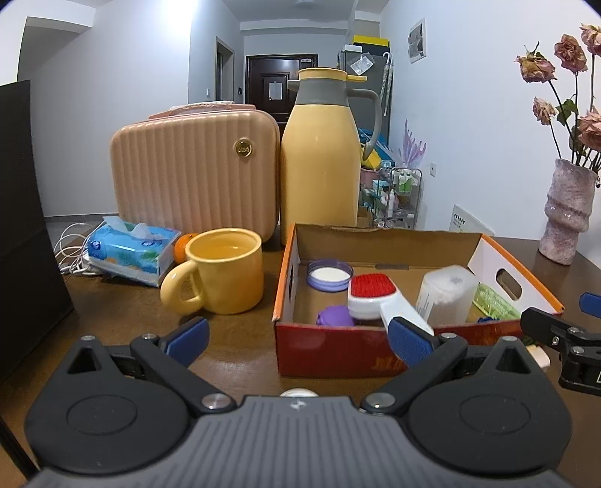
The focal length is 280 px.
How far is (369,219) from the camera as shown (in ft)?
7.042

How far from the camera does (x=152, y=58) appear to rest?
1984 mm

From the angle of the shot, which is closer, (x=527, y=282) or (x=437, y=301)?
(x=437, y=301)

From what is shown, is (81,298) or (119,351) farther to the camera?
(81,298)

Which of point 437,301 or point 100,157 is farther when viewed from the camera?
point 100,157

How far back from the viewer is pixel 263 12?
9.754ft

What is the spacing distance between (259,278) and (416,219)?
1955 millimetres

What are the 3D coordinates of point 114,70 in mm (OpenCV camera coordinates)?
(-1932, -1884, 1995)

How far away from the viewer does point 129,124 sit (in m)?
2.264

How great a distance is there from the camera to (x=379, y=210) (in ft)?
7.233

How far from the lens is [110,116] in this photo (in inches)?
87.50

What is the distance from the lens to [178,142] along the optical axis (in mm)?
395

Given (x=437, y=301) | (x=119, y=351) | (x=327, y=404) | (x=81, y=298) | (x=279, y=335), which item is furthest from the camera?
(x=81, y=298)

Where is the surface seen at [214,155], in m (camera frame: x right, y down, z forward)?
(-0.132, -0.147, 0.407)

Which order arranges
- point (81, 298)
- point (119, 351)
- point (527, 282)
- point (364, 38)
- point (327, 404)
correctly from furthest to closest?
point (364, 38) → point (81, 298) → point (527, 282) → point (119, 351) → point (327, 404)

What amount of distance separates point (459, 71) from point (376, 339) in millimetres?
1679

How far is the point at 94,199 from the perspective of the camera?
2615 millimetres

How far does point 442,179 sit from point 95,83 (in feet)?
11.288

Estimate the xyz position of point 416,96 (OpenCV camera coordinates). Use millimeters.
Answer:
(944, -1247, 1886)

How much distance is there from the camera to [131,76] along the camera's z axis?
2.046 m

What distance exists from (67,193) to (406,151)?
12.689ft

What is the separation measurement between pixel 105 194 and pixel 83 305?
303.1cm

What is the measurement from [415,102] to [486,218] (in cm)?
132.9
